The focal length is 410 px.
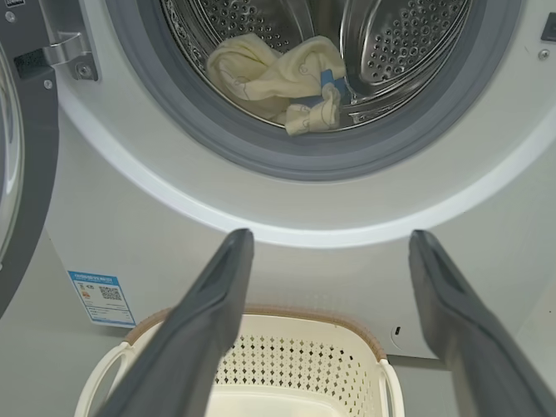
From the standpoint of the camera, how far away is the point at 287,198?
0.41m

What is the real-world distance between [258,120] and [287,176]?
7.4cm

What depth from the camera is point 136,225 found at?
0.45 meters

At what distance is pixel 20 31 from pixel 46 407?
454mm

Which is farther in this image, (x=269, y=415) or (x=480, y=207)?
(x=269, y=415)

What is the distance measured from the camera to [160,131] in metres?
0.39

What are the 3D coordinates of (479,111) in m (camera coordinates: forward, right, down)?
(0.326, 0.172, -0.082)

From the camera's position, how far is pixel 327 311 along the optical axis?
49.3 cm

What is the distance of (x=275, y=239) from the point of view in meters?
0.43

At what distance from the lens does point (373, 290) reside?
45.8 centimetres

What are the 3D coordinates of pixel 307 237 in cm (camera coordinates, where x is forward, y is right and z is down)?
(43.0, 3.2, 3.0)

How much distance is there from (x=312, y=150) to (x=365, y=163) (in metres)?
0.05

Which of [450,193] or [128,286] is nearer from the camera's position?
[450,193]

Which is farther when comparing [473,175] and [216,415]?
[216,415]

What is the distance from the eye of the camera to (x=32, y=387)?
0.56 metres

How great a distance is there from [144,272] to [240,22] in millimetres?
301

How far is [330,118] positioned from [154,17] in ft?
0.59

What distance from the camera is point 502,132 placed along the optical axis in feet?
1.08

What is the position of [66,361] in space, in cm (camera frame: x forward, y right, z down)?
(58.2, -27.7, 20.2)

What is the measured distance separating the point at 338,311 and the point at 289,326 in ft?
0.21

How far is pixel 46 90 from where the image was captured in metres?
0.32
